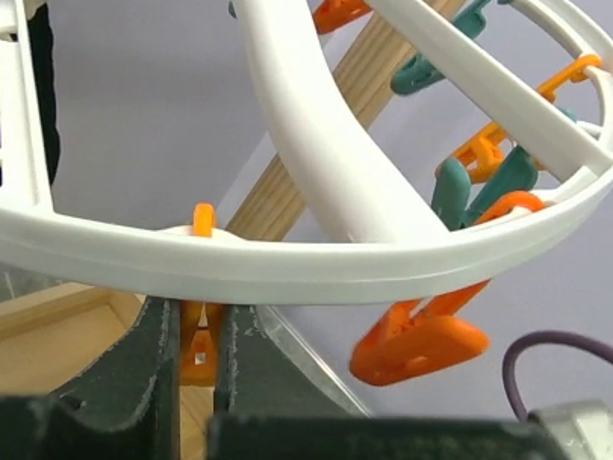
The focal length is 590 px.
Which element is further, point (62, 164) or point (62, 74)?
point (62, 164)

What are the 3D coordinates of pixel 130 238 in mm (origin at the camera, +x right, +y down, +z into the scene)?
(-32, 2, 104)

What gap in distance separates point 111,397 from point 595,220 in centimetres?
73.3

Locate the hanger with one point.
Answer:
[314,146]

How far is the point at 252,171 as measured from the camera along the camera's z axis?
3.017 ft

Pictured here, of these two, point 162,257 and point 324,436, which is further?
point 162,257

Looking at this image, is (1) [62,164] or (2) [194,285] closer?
(2) [194,285]

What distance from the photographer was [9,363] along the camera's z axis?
21.92 inches

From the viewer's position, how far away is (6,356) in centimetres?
56.1

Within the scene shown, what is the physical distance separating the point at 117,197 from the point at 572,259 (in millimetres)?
553

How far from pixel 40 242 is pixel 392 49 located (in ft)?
1.265

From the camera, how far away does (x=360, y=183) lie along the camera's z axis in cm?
13.8

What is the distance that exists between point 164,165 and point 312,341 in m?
0.362

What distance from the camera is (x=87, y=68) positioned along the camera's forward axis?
1.722 feet

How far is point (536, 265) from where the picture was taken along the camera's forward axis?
756 mm

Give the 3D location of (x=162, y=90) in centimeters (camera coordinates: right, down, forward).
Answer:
(-15.8, -15.4, 63.5)

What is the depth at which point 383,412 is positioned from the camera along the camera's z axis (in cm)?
3.4

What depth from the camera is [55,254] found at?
104 mm
